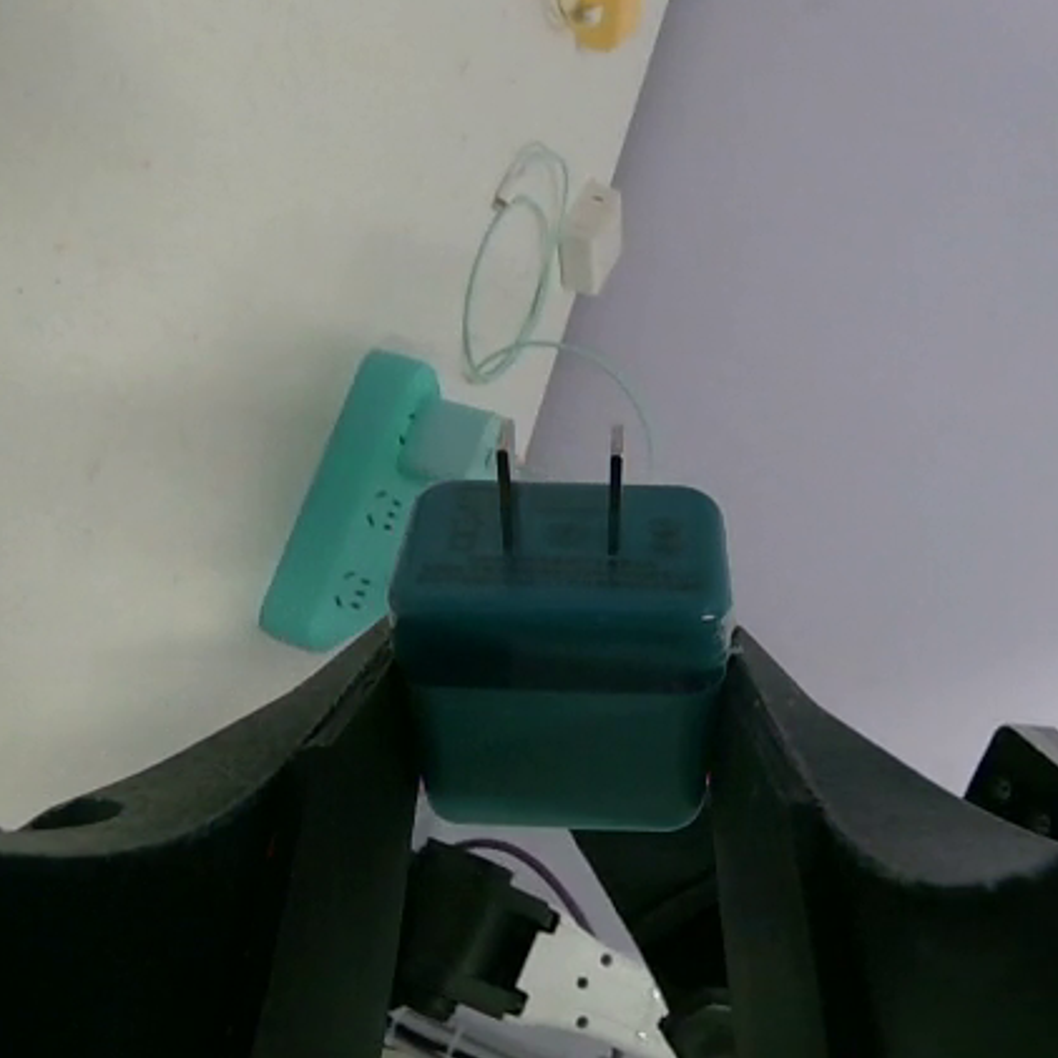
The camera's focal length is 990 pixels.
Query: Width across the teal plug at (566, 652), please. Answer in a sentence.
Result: For the teal plug at (566, 652), the width is 39 mm.
